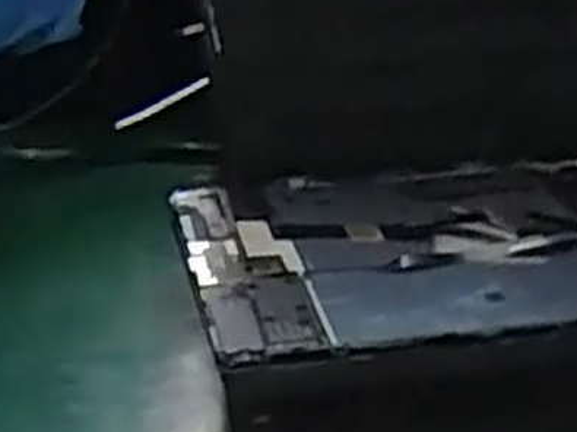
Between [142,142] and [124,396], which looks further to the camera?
[142,142]

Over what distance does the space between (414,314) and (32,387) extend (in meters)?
0.277

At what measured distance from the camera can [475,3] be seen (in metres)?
0.577

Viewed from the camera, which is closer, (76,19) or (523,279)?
(523,279)

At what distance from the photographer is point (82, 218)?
2.751 feet

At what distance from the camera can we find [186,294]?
0.728m

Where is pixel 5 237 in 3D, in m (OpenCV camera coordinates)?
(-0.202, 0.015, 0.817)

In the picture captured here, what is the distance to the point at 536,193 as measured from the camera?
0.555 metres

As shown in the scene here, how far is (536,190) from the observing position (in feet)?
1.824

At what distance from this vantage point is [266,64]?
774 millimetres

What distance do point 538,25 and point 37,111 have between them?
0.432 m

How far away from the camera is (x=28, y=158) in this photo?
92.6 centimetres

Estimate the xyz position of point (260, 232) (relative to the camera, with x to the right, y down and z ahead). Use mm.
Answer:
(-13, 8, 530)

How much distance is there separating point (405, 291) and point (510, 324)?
0.157 ft

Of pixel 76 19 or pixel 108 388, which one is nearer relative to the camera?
pixel 108 388

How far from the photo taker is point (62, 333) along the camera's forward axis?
717 mm

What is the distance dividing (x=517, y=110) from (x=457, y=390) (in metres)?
0.200

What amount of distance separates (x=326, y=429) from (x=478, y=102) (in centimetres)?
22.0

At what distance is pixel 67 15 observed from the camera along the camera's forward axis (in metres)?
0.791

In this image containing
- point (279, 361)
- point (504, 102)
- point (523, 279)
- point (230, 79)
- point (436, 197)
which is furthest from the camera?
point (230, 79)

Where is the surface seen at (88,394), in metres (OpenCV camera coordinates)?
(-0.112, 0.101, 0.647)

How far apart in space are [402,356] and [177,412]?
20.4cm

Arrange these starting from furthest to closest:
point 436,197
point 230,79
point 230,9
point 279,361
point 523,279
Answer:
1. point 230,79
2. point 230,9
3. point 436,197
4. point 523,279
5. point 279,361
